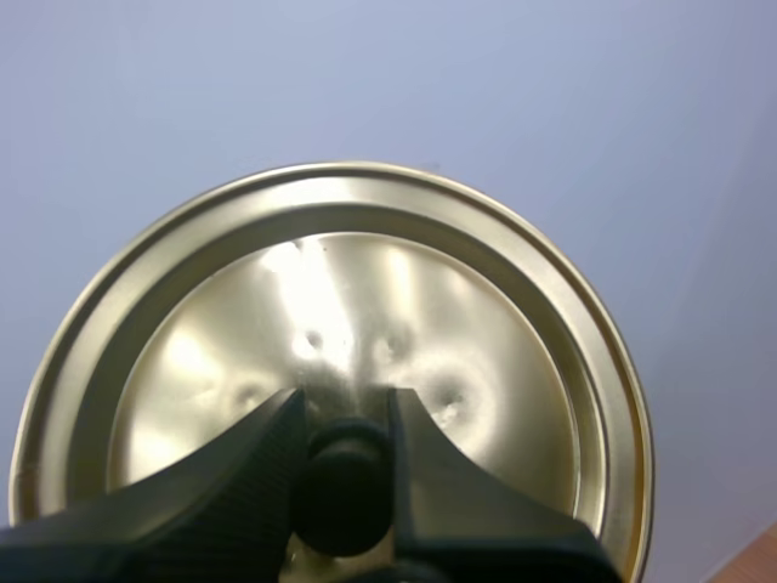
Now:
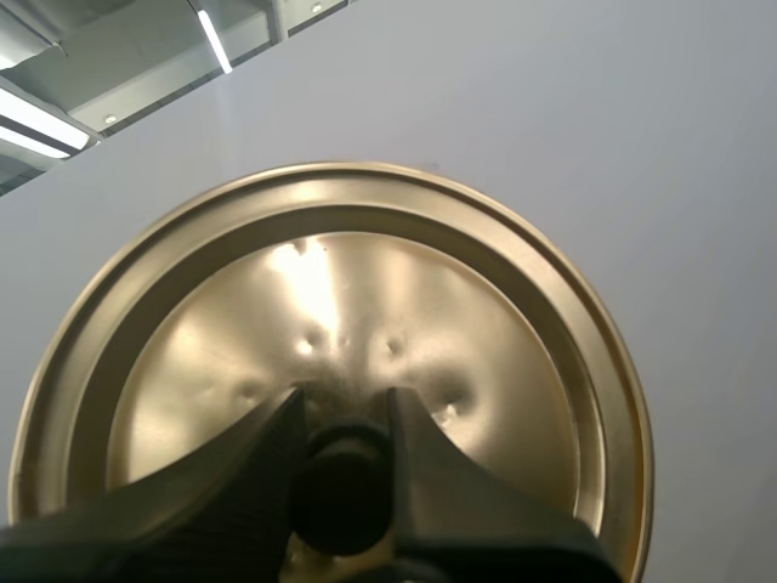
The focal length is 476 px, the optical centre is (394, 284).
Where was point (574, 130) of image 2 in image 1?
out of view
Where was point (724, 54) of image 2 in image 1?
out of view
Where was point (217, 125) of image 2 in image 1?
out of view
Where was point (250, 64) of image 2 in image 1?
out of view
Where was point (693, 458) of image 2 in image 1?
hidden
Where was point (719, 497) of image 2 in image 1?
hidden
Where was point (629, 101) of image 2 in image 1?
out of view
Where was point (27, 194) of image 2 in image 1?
out of view
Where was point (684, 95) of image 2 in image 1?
out of view
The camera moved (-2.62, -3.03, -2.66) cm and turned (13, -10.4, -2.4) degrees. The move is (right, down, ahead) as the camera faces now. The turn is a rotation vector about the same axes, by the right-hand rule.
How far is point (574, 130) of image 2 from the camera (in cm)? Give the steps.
Same point in image 1: out of view, so can't triangulate
Depth ~ 34.3 cm
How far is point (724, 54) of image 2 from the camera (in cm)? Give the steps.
Same point in image 1: out of view, so can't triangulate
Depth ~ 35.6 cm
